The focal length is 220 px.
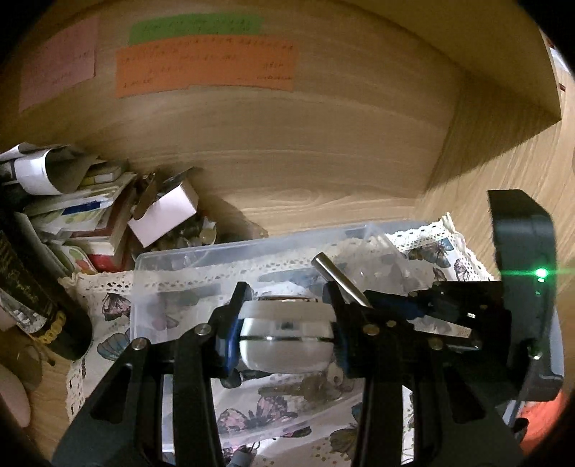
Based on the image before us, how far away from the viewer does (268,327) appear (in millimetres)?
82

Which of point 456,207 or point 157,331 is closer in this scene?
point 157,331

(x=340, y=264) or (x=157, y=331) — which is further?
(x=340, y=264)

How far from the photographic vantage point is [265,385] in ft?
0.538

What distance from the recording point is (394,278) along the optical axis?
0.285 m

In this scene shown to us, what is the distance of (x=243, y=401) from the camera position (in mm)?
149

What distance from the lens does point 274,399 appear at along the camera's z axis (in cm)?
15.4

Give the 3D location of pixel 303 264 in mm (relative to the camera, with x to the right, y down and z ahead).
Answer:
(20, 42, 283)

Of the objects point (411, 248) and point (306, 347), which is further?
point (411, 248)

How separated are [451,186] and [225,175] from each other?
1.299 feet

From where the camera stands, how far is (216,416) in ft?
0.434

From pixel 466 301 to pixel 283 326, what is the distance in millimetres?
138

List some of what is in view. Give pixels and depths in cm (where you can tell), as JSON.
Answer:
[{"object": "clear plastic box", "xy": [173, 259]}, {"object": "white round jar", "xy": [285, 342], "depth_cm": 7.9}]

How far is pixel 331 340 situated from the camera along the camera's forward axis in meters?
0.082

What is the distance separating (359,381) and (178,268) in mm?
212

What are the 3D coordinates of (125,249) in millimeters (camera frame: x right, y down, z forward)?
(-171, 18, 187)

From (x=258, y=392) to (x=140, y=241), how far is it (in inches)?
7.39

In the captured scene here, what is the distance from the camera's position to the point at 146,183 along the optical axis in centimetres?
21.7
